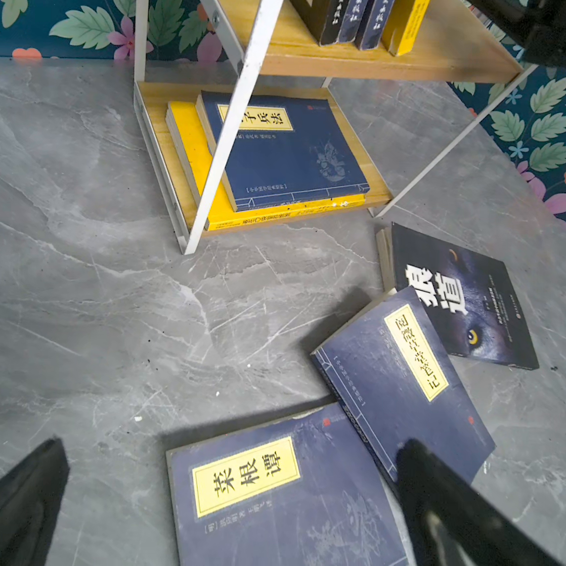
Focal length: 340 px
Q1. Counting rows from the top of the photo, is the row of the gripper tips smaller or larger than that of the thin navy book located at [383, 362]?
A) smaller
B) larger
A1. B) larger

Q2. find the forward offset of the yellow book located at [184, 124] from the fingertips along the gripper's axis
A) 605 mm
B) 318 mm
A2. B) 318 mm

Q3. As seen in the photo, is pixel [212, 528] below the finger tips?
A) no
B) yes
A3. B) yes

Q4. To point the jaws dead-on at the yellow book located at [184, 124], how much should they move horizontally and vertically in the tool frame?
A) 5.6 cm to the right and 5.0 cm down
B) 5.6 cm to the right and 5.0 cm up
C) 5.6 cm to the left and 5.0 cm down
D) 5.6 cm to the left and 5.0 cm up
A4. D) 5.6 cm to the left and 5.0 cm up

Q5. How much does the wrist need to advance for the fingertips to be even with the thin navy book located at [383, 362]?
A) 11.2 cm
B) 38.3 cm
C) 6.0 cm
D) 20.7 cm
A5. D) 20.7 cm

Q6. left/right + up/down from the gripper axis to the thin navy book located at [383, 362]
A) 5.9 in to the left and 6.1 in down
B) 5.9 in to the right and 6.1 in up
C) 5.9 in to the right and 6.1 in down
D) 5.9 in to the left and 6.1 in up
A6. C) 5.9 in to the right and 6.1 in down

